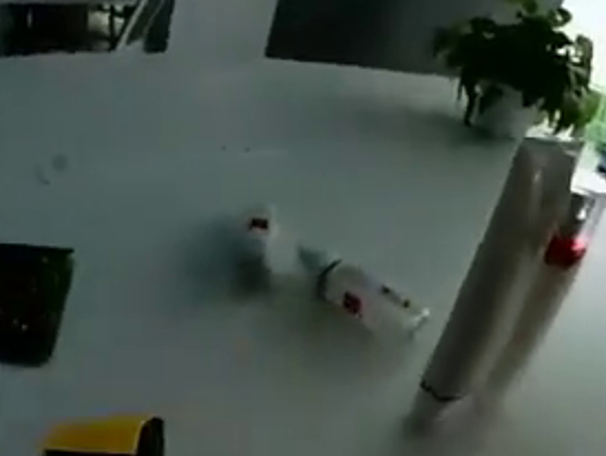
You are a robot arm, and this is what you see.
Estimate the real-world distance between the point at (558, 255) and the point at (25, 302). 34.8 centimetres.
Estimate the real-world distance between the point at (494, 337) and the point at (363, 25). 327.4 centimetres.
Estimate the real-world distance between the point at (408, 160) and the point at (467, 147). 21.8 centimetres.
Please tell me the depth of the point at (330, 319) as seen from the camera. 34.9 centimetres.
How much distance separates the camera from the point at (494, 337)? 22.7 centimetres.
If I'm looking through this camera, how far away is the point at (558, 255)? 23.0 centimetres.
